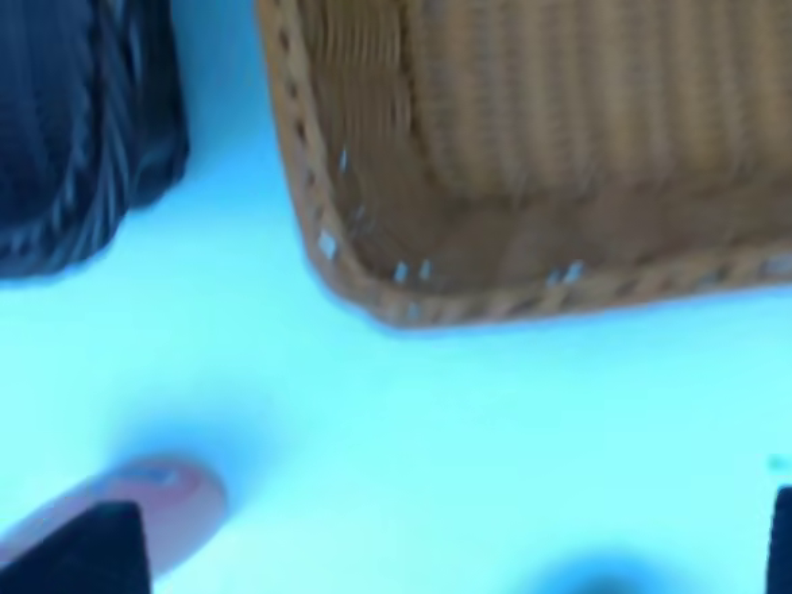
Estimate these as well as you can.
According to the camera on the gripper, do we move up or down to point at the light orange basket at x=499, y=158? -> up
sideways move needed to align with the light orange basket at x=499, y=158? -> right: 2.1 centimetres
Going 8 centimetres along the direction the fingers point: short of the light orange basket at x=499, y=158 still? Yes or no? -> yes
